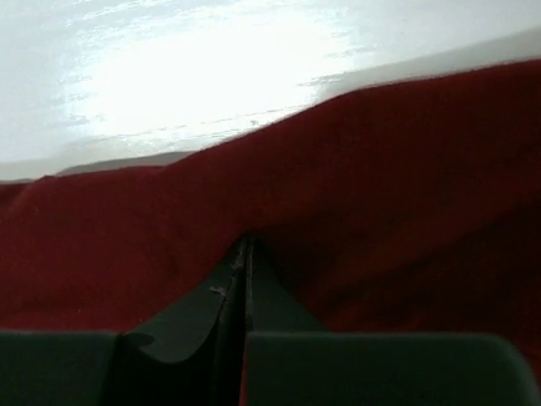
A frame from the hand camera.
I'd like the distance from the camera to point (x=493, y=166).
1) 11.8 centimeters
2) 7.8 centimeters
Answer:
1
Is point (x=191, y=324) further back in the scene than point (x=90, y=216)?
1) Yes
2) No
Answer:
2
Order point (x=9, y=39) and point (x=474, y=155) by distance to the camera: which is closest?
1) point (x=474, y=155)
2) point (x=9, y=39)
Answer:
1
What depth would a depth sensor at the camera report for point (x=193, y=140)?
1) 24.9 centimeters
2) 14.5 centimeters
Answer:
2
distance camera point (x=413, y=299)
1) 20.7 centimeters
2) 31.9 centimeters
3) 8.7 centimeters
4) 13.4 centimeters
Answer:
4
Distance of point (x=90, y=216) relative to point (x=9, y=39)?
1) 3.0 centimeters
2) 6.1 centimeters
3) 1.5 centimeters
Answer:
2
